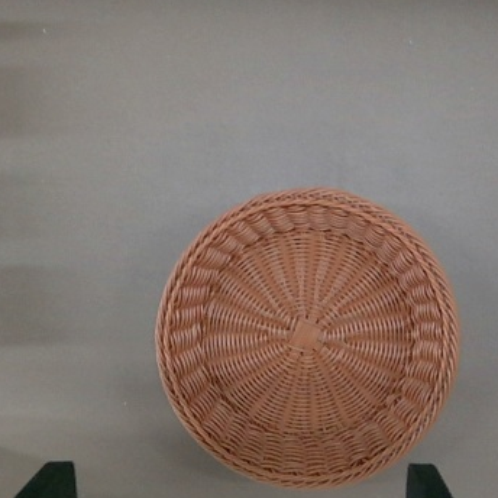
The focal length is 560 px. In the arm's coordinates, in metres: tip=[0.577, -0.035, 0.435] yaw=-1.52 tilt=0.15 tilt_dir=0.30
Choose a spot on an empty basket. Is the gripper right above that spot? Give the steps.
Empty basket: at (304, 335)
Where the gripper would land: (289, 331)
Offset right in the picture ≈ 0.017 m
Offset up in the picture ≈ -0.003 m
Picture right, in the arm's axes = (cos(yaw), sin(yaw)) = (cos(-1.52), sin(-1.52)) = (0.051, -0.999)
Picture up, in the arm's axes = (-sin(yaw), cos(yaw)) = (0.999, 0.051)
Move = offset right × picture right + offset up × picture up = 0.017 × (0.051, -0.999) + (-0.003) × (0.999, 0.051) = (-0.002, -0.017) m
Goal = tip + move = (0.577, -0.035) + (-0.002, -0.017) = (0.575, -0.052) m
Distance to move = √((-0.002)² + (-0.017)²) = 0.017 m
Lined up (within 0.02 m)? 0.017 < 0.02, so yes
